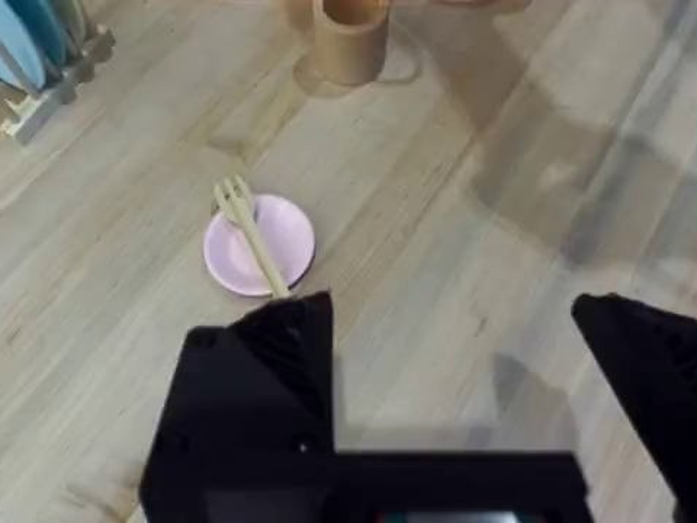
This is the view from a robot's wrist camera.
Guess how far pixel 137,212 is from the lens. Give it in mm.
From the viewpoint of this photo, pixel 137,212 is 399 mm away.
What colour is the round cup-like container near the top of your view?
It is a tan or light brown colour.
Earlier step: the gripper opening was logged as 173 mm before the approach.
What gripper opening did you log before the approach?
173 mm
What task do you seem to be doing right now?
Moving a fork near a plate
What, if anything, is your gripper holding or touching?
The left finger appears to be at the end of the fork's handle, but nothing is clearly held between the two fingers.
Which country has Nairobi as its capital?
Kenya
